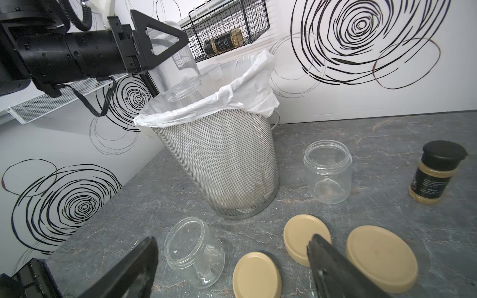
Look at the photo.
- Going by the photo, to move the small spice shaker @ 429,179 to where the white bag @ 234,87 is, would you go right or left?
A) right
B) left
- B) left
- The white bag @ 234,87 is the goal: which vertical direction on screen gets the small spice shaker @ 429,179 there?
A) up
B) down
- A) up
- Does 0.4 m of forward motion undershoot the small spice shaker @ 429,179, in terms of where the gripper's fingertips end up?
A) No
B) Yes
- A) No
